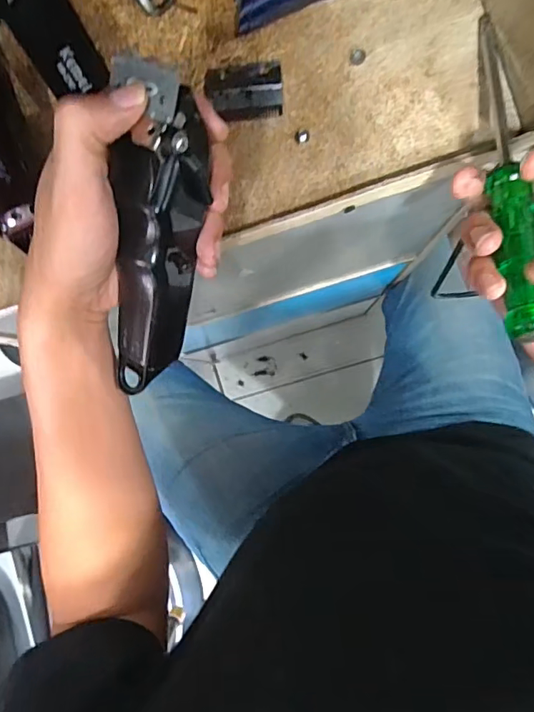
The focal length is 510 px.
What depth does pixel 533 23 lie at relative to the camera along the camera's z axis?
27.5 centimetres

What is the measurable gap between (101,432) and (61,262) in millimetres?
125

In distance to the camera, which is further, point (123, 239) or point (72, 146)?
point (123, 239)

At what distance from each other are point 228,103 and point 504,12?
0.16 meters

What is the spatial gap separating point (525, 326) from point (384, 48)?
18.8cm

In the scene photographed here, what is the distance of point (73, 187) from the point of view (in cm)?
23.0

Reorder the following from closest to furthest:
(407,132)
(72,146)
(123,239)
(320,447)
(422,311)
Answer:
(72,146)
(123,239)
(407,132)
(320,447)
(422,311)

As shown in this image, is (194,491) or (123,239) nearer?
(123,239)

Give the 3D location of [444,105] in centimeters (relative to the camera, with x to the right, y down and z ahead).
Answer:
(10.4, -14.8, 31.0)

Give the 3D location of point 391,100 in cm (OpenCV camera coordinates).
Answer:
(7.4, -15.2, 31.3)

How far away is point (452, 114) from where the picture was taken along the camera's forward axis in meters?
0.31

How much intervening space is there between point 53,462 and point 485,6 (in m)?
0.38

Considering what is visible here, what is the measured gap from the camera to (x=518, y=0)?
280 millimetres

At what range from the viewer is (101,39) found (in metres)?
0.33

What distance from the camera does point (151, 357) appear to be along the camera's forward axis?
0.31 metres

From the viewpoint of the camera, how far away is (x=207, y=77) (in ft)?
1.06

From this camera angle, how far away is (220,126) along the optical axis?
258 millimetres

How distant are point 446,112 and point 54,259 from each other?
23.9 centimetres

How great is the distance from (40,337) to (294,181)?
17.6 centimetres

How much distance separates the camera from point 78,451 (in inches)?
12.95

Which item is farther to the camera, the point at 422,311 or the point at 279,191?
the point at 422,311

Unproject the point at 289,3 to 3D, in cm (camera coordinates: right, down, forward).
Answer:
(1.3, -20.3, 30.3)

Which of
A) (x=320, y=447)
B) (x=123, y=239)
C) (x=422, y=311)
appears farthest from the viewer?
(x=422, y=311)
